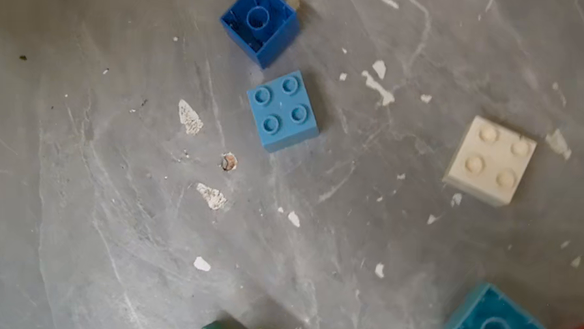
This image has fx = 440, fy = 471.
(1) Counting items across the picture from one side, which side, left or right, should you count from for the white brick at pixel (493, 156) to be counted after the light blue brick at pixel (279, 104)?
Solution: left
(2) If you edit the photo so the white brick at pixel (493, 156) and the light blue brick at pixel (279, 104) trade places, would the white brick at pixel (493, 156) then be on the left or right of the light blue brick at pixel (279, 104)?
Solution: left
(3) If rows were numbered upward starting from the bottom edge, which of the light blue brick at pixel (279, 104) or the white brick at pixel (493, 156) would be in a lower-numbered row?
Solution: the white brick
